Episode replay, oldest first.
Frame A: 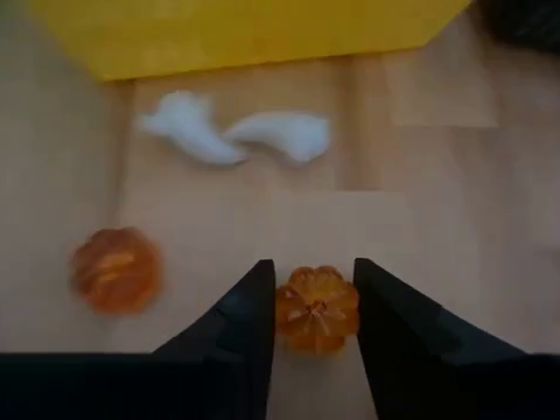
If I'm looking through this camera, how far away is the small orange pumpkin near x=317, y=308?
About 0.095 m.
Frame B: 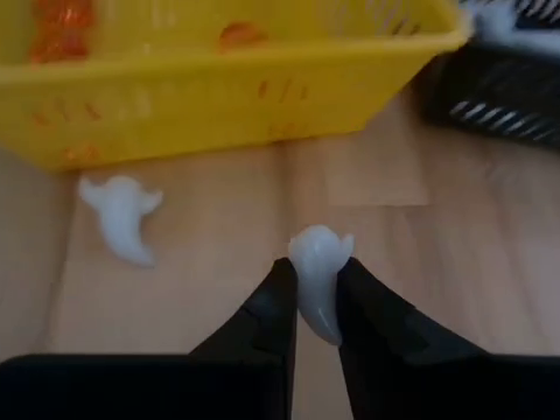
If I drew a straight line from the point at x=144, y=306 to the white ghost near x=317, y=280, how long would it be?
About 0.059 m.
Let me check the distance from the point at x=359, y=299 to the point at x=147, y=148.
About 0.093 m.
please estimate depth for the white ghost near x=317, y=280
About 0.100 m.
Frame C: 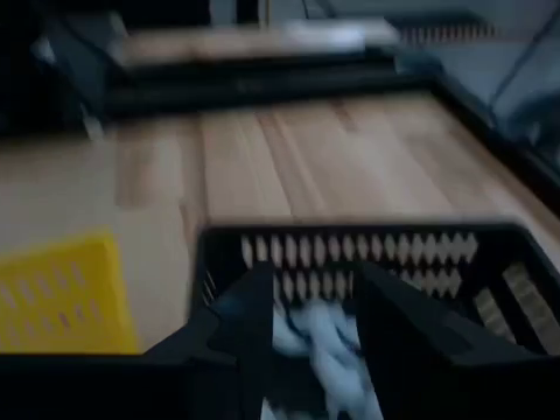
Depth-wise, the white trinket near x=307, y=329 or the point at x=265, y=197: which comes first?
The white trinket near x=307, y=329.
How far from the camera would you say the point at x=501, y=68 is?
About 2.150 m.
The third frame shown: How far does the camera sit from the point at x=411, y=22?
About 2.575 m.
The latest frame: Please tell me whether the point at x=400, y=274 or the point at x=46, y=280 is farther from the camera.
The point at x=400, y=274.
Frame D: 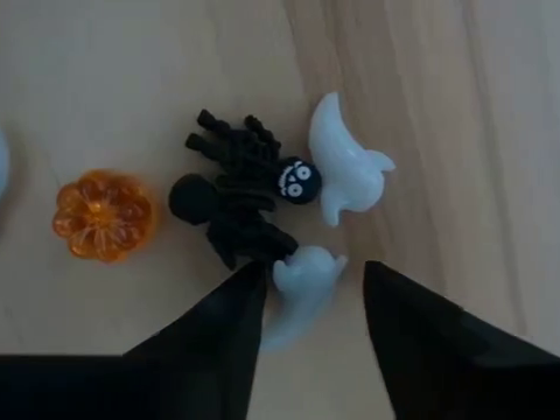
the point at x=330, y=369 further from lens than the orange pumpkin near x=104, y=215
Yes.
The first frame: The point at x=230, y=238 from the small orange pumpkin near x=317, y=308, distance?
About 0.036 m.
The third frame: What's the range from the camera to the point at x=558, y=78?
About 2.088 m.
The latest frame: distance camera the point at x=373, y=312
About 0.094 m.
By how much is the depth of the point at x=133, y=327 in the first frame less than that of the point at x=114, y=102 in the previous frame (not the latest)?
0.200 m.
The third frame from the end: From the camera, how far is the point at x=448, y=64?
About 0.138 m.
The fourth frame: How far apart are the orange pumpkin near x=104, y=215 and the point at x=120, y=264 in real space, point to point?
About 0.016 m.
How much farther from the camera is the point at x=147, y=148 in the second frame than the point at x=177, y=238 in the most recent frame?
0.035 m.
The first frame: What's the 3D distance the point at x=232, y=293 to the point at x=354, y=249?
About 0.051 m.
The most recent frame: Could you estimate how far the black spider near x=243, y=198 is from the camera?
About 0.096 m.
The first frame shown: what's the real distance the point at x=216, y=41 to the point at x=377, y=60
About 0.065 m.
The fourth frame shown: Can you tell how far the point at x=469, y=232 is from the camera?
About 0.113 m.
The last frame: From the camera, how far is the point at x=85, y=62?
About 0.089 m.
